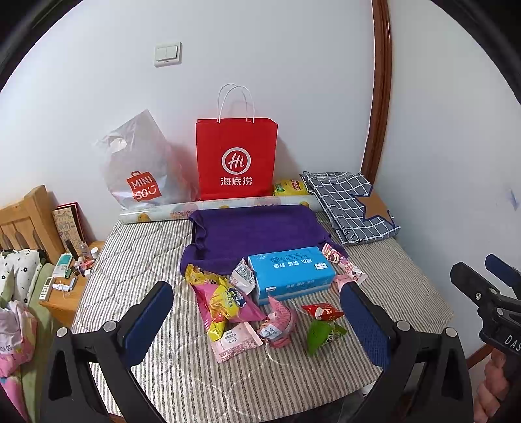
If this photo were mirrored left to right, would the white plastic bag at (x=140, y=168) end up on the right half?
Yes
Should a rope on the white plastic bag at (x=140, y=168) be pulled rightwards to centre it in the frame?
Yes
